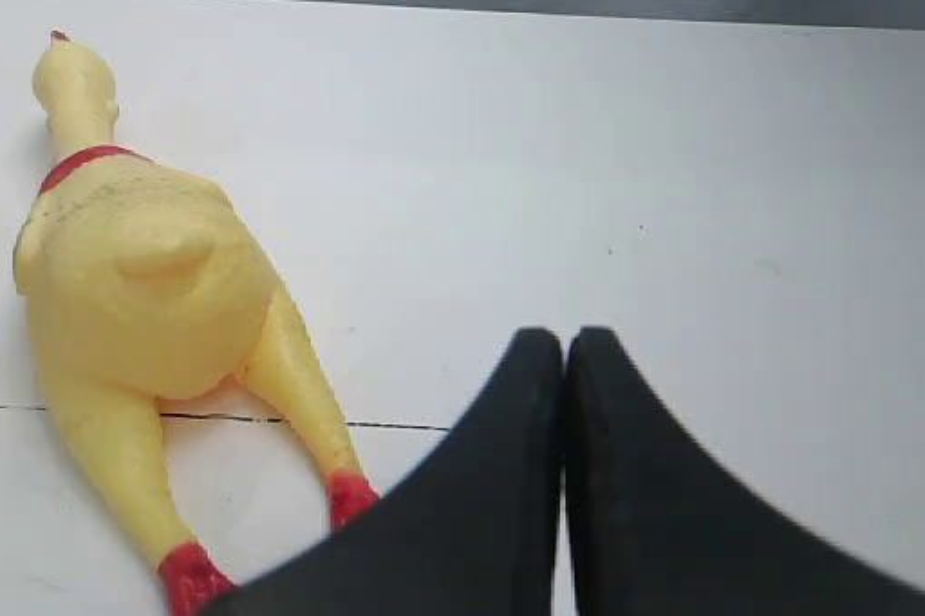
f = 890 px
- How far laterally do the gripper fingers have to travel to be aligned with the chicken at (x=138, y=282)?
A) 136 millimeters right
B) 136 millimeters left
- B
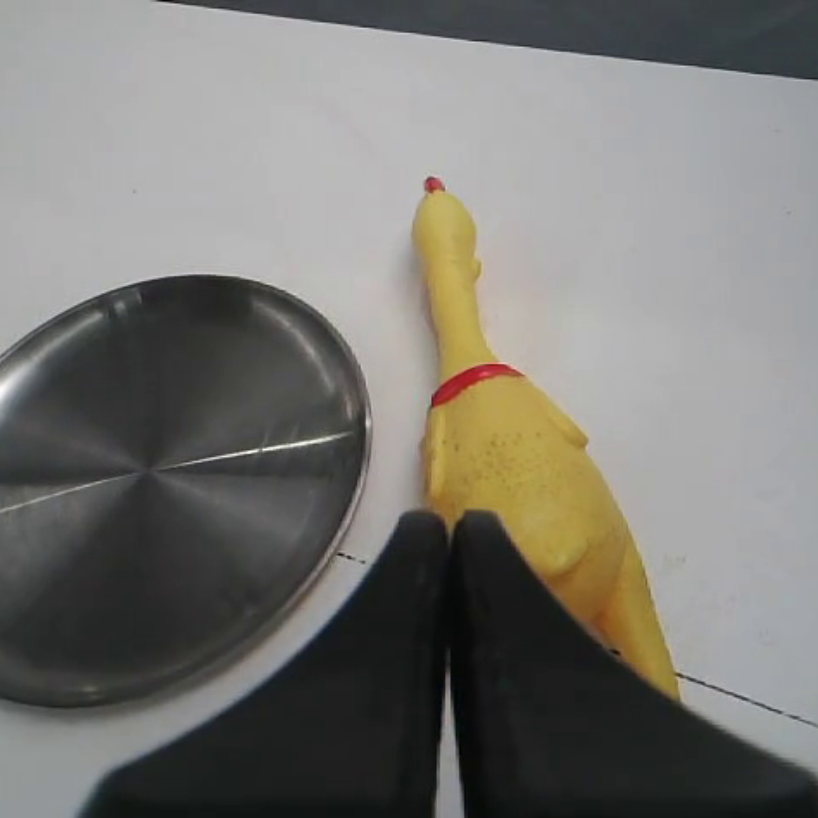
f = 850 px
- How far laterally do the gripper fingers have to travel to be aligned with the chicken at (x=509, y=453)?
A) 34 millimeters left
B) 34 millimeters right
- B
